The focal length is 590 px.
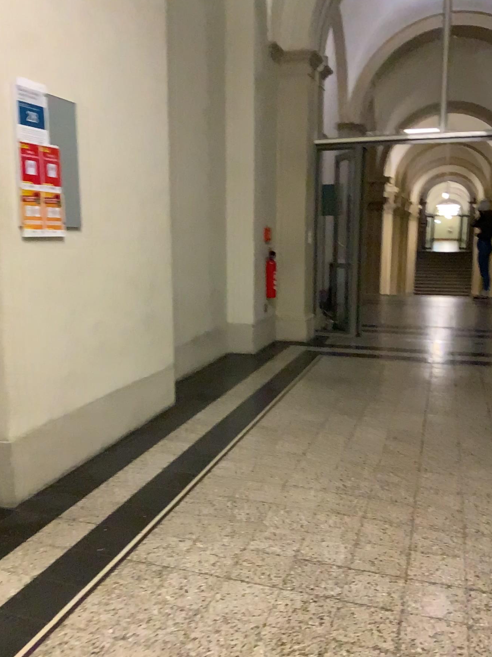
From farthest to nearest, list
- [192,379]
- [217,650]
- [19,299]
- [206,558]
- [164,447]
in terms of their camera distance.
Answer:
[192,379] > [164,447] > [19,299] > [206,558] > [217,650]

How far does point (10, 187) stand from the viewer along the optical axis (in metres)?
2.51

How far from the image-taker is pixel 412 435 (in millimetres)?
3534

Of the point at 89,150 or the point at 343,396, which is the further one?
the point at 343,396

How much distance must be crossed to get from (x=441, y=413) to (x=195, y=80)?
330cm

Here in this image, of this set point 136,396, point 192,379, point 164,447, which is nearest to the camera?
point 164,447

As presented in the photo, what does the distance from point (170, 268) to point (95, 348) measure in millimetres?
1003

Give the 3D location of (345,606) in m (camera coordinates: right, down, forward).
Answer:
(0.33, 0.91, 1.93)

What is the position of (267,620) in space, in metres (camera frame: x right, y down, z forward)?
(0.07, 0.92, 1.86)

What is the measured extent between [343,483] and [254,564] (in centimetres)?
84

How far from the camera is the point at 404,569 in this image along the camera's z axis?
2142 millimetres

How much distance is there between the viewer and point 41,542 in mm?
2308

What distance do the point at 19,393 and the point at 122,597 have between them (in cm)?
110

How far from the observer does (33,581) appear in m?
2.05

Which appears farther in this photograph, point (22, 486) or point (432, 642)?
point (22, 486)

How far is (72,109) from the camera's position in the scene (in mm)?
2845

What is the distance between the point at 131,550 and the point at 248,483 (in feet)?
2.55

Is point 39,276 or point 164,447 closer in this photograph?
point 39,276

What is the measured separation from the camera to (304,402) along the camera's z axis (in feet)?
13.8

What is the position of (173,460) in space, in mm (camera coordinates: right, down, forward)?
(-391, 710, 3169)

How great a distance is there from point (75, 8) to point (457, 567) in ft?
9.81

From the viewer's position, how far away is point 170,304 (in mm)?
4039

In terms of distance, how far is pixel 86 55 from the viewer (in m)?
2.96
